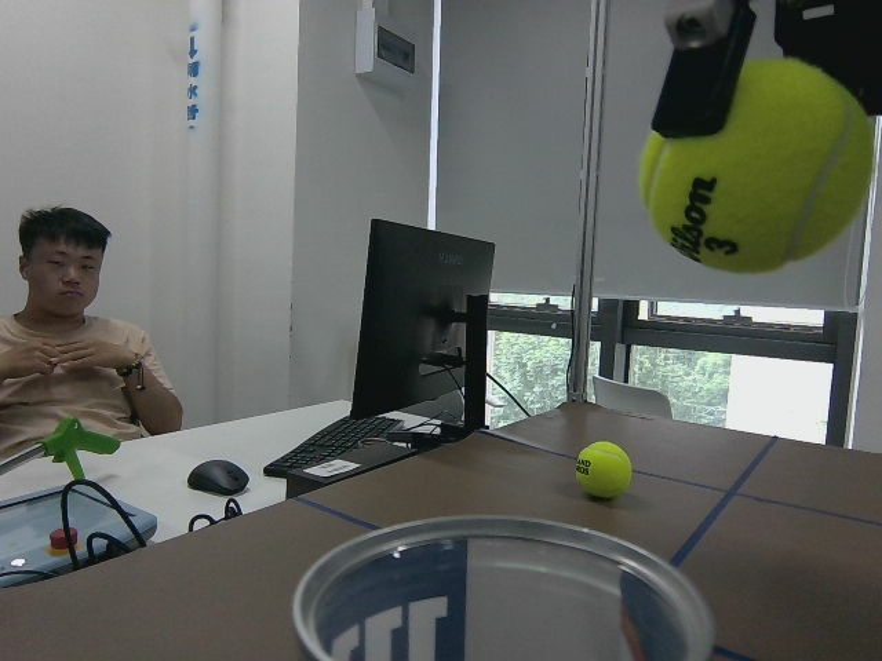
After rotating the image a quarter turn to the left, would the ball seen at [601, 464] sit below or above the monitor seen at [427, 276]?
Above
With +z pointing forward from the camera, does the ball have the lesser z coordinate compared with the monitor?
Yes
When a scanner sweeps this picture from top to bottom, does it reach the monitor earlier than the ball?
Yes
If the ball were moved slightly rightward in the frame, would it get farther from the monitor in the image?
Yes
